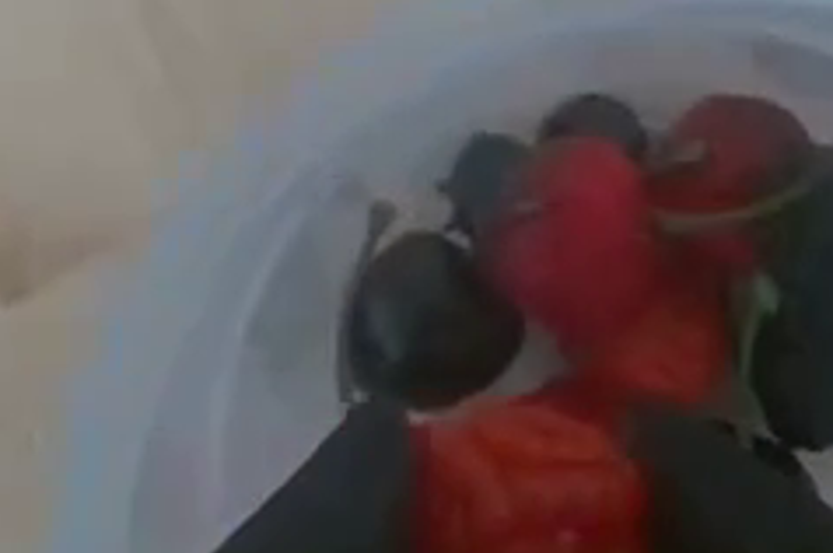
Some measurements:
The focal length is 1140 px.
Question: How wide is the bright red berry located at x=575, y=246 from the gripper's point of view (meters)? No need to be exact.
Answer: 0.02 meters

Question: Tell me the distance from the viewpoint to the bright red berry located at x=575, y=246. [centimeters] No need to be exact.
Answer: 14 centimeters

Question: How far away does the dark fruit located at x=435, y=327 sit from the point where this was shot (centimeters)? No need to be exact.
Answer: 15 centimeters

